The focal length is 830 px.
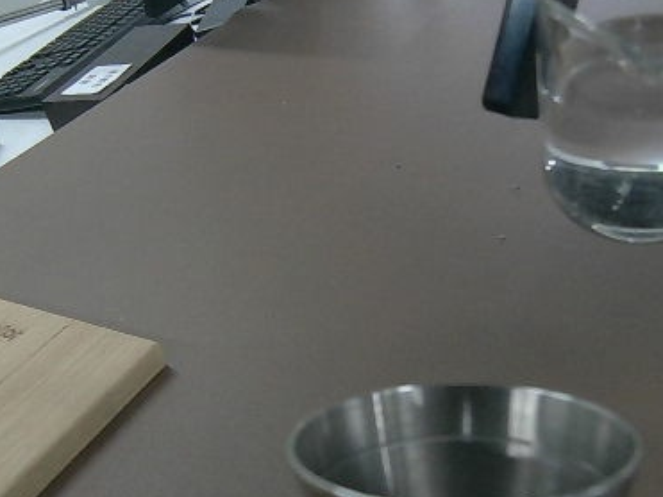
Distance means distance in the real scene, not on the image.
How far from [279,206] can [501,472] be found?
413mm

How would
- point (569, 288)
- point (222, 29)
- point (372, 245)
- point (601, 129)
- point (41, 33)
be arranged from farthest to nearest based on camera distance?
point (41, 33) → point (222, 29) → point (372, 245) → point (569, 288) → point (601, 129)

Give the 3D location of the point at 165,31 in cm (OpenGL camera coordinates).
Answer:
(-21.2, 27.8, -109.8)

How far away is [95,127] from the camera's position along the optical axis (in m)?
0.77

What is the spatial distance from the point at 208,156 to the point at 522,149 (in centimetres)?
24.9

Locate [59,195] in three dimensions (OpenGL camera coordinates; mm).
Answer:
(-210, 40, -664)

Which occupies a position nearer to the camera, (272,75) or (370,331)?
(370,331)

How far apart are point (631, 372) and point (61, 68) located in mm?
964

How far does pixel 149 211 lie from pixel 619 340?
0.35 m

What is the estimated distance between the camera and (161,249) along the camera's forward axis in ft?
1.86

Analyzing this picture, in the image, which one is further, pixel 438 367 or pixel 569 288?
pixel 569 288

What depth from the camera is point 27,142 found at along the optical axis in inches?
41.09

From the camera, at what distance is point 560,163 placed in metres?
0.16

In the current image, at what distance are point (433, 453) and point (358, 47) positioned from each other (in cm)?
67.5

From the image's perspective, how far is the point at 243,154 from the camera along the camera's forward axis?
66.8 cm

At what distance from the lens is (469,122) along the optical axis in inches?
25.36

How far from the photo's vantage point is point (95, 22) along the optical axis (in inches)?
51.58

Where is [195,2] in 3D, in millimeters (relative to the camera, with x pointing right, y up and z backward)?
(-204, 372, -1294)

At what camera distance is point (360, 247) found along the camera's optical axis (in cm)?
52.7

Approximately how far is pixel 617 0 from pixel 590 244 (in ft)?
1.18

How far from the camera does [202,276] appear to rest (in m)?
0.53

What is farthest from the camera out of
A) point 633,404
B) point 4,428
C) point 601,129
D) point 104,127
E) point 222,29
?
point 222,29
